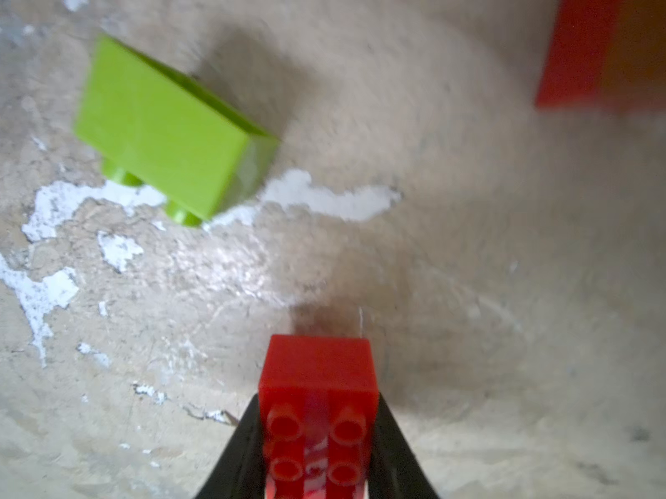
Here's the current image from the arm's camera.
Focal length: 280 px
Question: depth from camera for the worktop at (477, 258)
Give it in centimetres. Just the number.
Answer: 9.2

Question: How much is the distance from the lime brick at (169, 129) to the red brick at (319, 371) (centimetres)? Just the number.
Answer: 6.5

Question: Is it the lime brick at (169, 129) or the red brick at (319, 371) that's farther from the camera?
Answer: red brick

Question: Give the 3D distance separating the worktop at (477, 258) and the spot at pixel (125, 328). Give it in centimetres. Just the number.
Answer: 12.8

